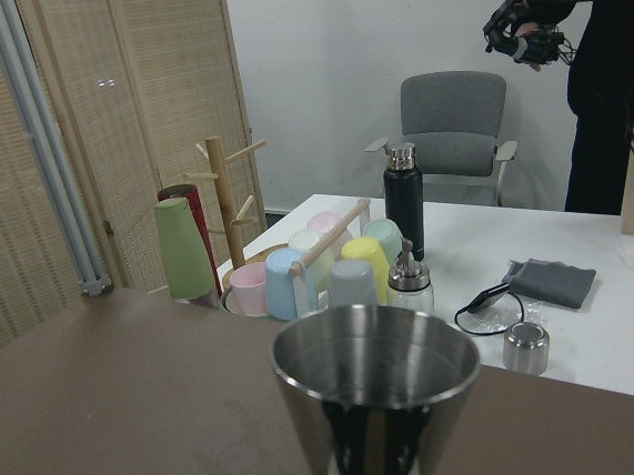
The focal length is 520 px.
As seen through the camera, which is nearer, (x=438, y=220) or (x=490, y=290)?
(x=490, y=290)

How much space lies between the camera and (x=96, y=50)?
1.391 m

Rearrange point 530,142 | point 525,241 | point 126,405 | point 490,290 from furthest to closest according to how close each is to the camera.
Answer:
point 530,142 → point 525,241 → point 490,290 → point 126,405

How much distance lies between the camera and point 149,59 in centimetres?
161.0

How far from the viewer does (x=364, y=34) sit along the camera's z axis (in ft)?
7.847

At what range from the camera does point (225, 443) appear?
497mm

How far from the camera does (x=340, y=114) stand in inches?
102.97

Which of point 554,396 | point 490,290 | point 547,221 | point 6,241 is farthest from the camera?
point 6,241

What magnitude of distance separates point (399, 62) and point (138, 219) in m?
1.432

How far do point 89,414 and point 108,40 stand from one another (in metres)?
1.203

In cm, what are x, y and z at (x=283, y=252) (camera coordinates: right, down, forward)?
(-4.6, 2.1, 72.1)

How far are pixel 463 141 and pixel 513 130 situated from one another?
10.66 inches

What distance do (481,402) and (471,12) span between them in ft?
6.710

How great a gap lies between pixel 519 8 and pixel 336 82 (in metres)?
1.593

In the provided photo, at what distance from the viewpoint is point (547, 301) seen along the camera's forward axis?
0.818m

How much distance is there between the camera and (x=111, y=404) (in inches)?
22.33

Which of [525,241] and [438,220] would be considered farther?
[438,220]

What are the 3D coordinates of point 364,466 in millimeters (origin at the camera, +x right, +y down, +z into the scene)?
(20, 97, 216)

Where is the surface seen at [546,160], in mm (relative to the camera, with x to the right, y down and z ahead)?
(1014, -340, 2267)

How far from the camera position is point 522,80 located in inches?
85.83

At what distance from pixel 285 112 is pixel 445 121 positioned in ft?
2.945

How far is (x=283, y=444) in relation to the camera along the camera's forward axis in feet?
1.598

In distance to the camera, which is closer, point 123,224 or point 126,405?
point 126,405
